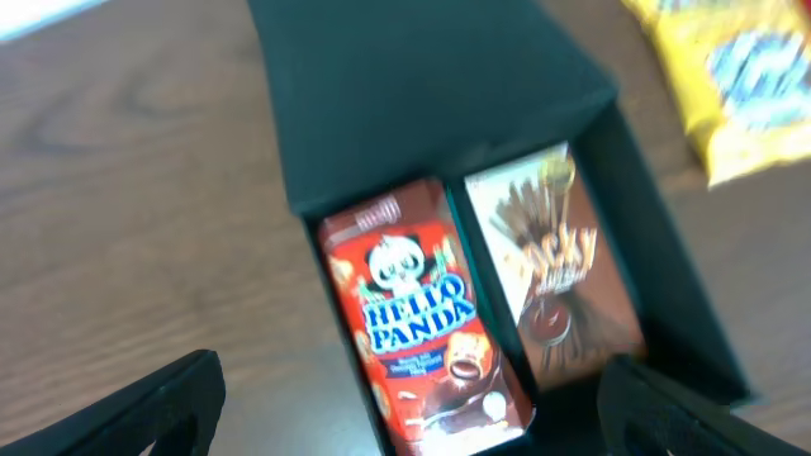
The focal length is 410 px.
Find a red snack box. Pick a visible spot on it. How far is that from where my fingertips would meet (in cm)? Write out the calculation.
Where the fingertips would meet: pixel (404, 374), depth ≈ 9.5 cm
Red snack box: pixel (454, 405), depth ≈ 20.8 cm
Ahead = object depth − fingertip depth = 20.8 − 9.5 = 11.3 cm
Right of the fingertips ≈ 2.4 cm
Down from the fingertips ≈ 5.6 cm
Straight-line distance = √(ahead² + right² + down²) = √(11.3² + 2.4² + 5.6²) = 12.8 cm
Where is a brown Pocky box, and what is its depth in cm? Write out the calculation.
Location: (567, 298)
Edge pixels: (516, 161), (594, 370)
Size in pixels = √((594 − 516)² + (370 − 161)²) = 223 px
Physical size ≈ 14.6 cm
Distance = focal length × physical size ÷ size in pixels = 410 × 14.6 ÷ 223 = 26.8 cm
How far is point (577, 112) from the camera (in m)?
0.239
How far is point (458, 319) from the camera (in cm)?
21.2
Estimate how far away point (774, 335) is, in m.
0.287
